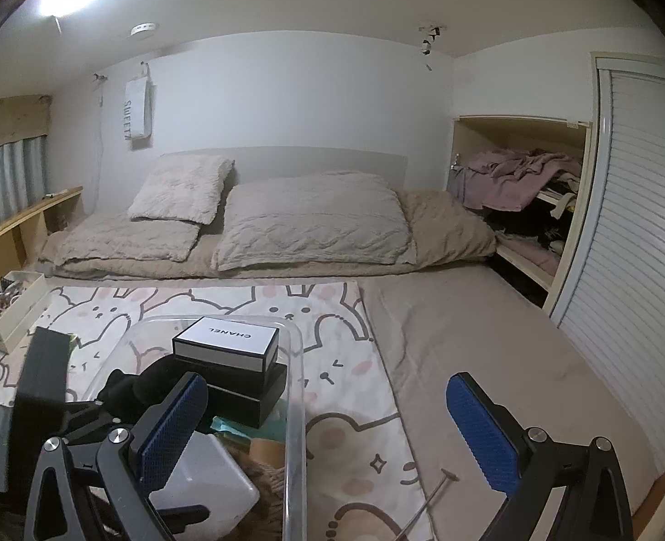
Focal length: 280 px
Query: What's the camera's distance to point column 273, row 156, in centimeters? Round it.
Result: about 117 cm
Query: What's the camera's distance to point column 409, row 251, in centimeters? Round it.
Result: about 95 cm
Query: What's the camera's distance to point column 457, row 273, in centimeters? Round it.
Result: about 95 cm
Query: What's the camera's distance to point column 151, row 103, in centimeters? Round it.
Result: about 96 cm
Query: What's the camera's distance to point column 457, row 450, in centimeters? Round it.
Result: about 37 cm
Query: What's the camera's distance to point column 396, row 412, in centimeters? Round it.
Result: about 45 cm
